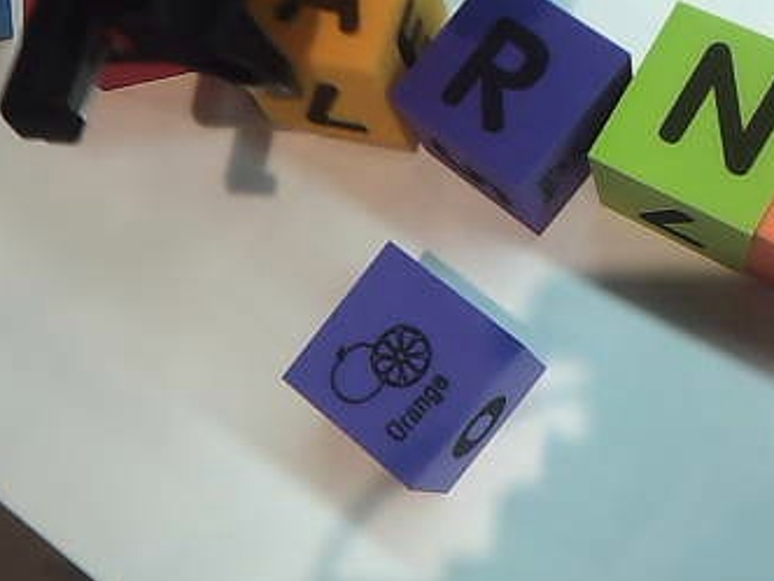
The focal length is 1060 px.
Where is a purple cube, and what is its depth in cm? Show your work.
Location: (516, 85)
Edge pixels: (439, 33), (589, 148)
Apparent span = √((589 - 439)² + (148 - 33)²) = 189 px
Physical span ≈ 5.7 cm
Distance from the camera = focal length · physical span / apparent span = 1060 · 5.7 / 189 = 32.0 cm
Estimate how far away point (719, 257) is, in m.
0.336
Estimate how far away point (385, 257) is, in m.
0.314
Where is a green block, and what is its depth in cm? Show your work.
Location: (698, 150)
Edge pixels: (656, 227), (759, 36)
Apparent span = √((759 - 656)² + (227 - 36)²) = 217 px
Physical span ≈ 6.3 cm
Distance from the camera = focal length · physical span / apparent span = 1060 · 6.3 / 217 = 30.8 cm
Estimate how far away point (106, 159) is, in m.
0.406
